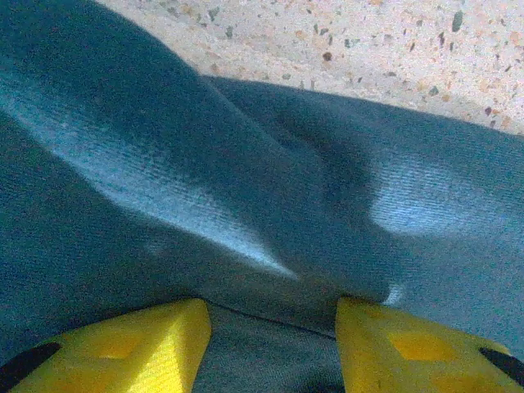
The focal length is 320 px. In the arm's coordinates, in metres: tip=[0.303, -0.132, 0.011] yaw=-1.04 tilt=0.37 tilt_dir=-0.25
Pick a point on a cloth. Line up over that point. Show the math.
Cloth: pixel (160, 183)
Spot straight below the gripper: (263, 307)
Error right in the image ≈ -0.027 m
Error up in the image ≈ 0.040 m
Image right, in the arm's axes = (cos(yaw), sin(yaw)) = (cos(-1.04), sin(-1.04)) = (0.506, -0.862)
Image up, in the arm's axes = (-sin(yaw), cos(yaw)) = (0.862, 0.506)
Move = error right × image right + error up × image up = -0.027 × (0.506, -0.862) + 0.040 × (0.862, 0.506) = (0.021, 0.044) m
New position = tip + move = (0.303, -0.132) + (0.021, 0.044) = (0.324, -0.088) m
Length of the move = √(0.021² + 0.044²) = 0.049 m
Already lined up (within 0.02 m)? 0.049 ≥ 0.02, so no
